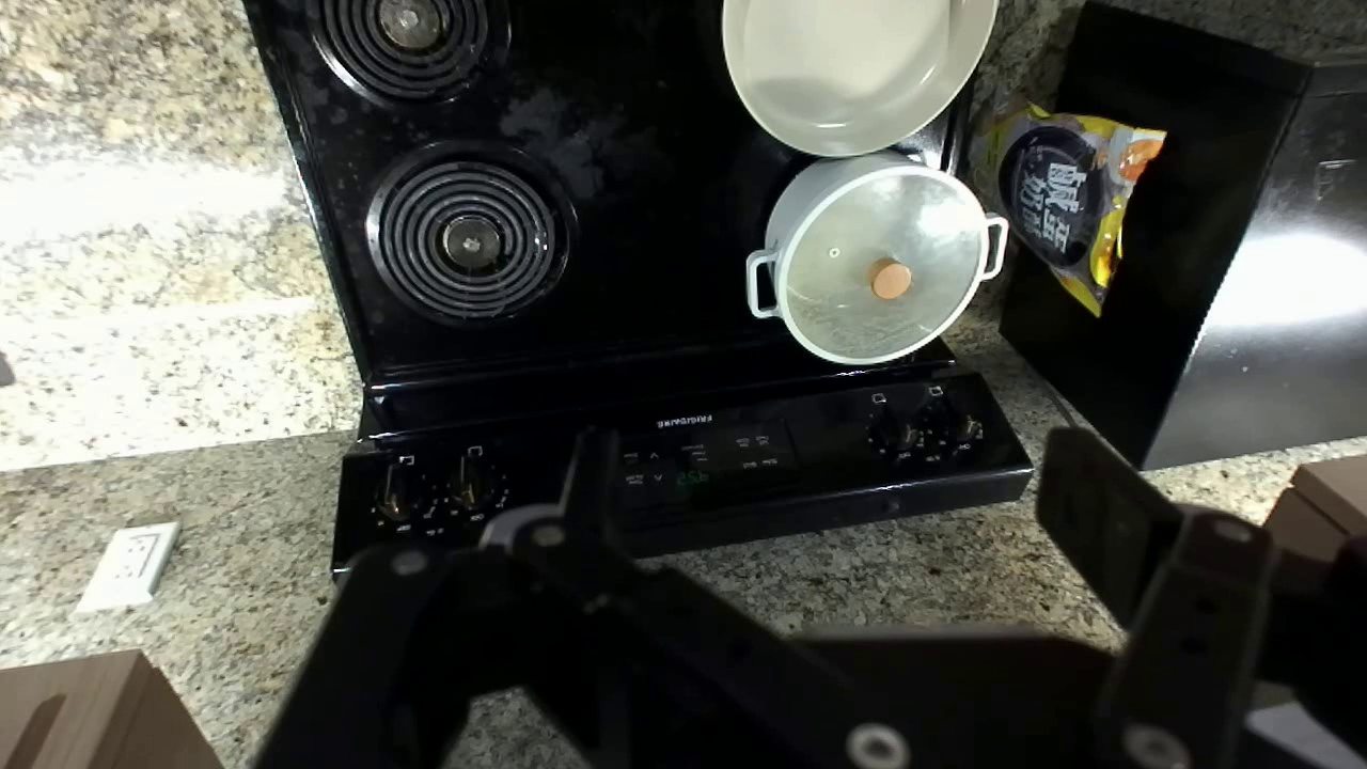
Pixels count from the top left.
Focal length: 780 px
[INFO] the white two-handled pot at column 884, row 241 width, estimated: 24 cm.
